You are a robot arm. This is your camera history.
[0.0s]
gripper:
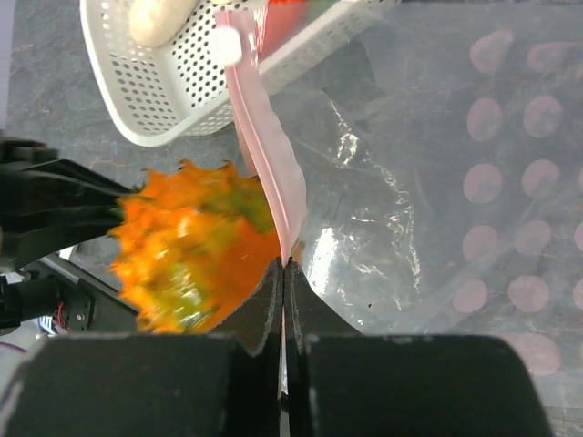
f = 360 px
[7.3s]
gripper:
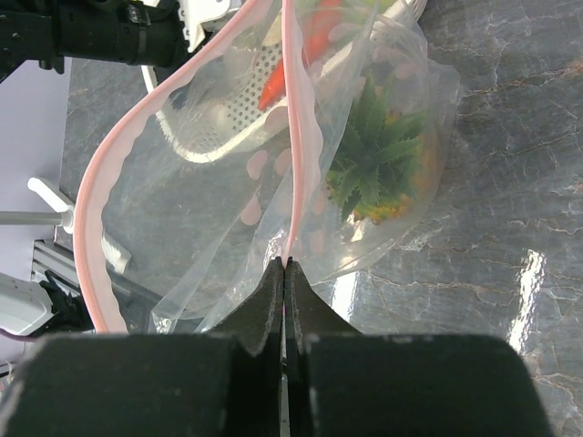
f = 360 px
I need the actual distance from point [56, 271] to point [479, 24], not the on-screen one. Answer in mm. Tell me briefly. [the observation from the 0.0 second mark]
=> ~667 mm
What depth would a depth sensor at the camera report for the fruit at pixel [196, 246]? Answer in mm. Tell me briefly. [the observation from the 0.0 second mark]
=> 155 mm.
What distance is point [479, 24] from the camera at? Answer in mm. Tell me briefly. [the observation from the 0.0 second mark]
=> I'd estimate 285 mm.
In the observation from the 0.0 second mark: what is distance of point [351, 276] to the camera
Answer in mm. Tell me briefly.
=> It's 348 mm away.
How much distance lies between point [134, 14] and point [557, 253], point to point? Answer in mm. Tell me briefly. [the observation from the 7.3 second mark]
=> Around 444 mm, point to point.
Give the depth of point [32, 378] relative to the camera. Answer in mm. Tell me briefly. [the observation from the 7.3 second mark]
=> About 32 mm.
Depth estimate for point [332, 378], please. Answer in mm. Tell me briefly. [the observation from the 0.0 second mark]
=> Point [332, 378] sits about 31 mm away.
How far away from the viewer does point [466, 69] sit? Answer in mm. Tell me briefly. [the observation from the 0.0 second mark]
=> Maybe 291 mm.
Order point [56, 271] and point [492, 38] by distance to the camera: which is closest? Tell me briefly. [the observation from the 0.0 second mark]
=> Point [492, 38] is closer.
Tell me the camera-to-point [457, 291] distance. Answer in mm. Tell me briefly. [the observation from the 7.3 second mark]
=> 353 mm.
